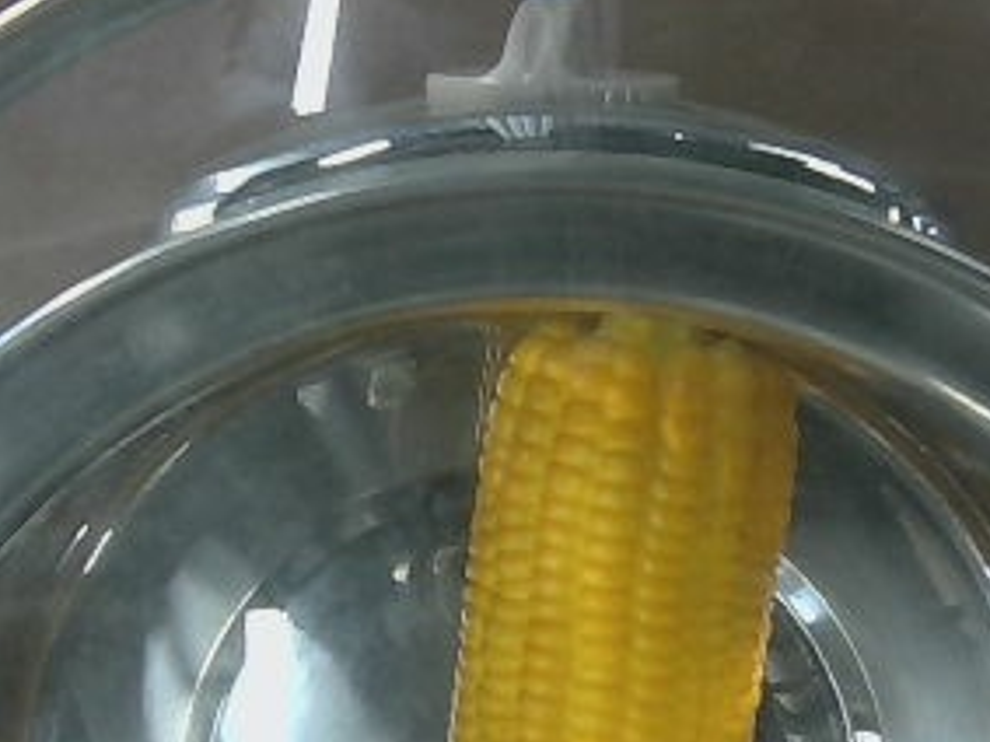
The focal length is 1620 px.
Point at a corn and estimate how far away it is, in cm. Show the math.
Position in the image: (634, 474)
Edges: (469, 550), (772, 581)
Size in the image = √((772 - 469)² + (581 - 550)²) = 305 px
Real size ≈ 4.7 cm
Distance = focal length × real size / size in the image = 1620 × 4.7 / 305 = 25.0 cm
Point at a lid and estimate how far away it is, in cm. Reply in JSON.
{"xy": [5, 659], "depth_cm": 23.7}
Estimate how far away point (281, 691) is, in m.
0.288
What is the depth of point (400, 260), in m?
0.216
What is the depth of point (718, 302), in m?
0.221
